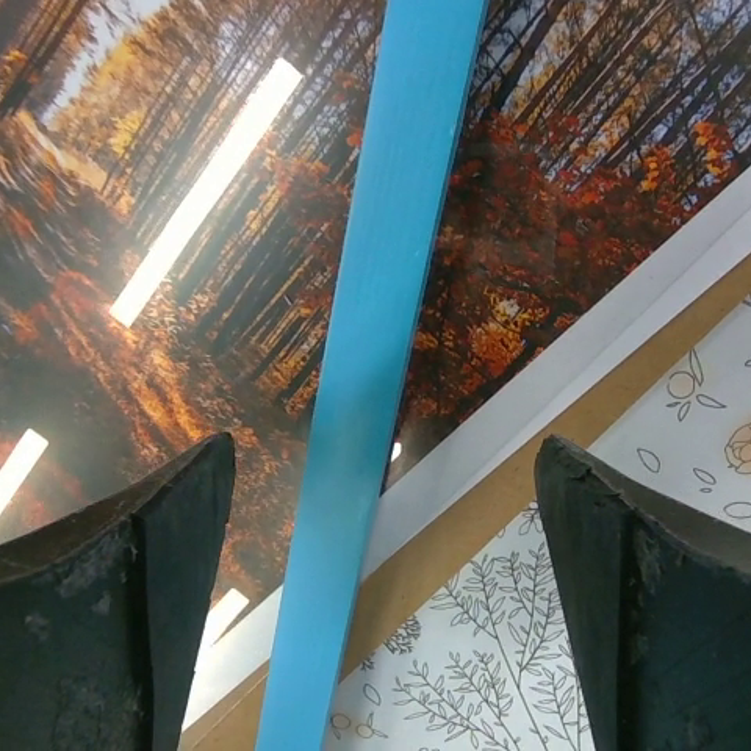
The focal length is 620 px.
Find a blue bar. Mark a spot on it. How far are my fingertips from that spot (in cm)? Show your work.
Where the fingertips would meet: pixel (382, 450), depth ≈ 14.9 cm
Blue bar: pixel (431, 38), depth ≈ 12.6 cm
Ahead = object depth − fingertip depth = 12.6 − 14.9 = -2.3 cm
Right of the fingertips ≈ 1.0 cm
Down from the fingertips ≈ -8.8 cm
Distance = √(ahead² + right² + down²) = √((-2.3)² + 1.0² + (-8.8)²) = 9.2 cm
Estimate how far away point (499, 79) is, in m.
0.146
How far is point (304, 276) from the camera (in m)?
0.167
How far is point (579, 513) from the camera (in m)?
0.116
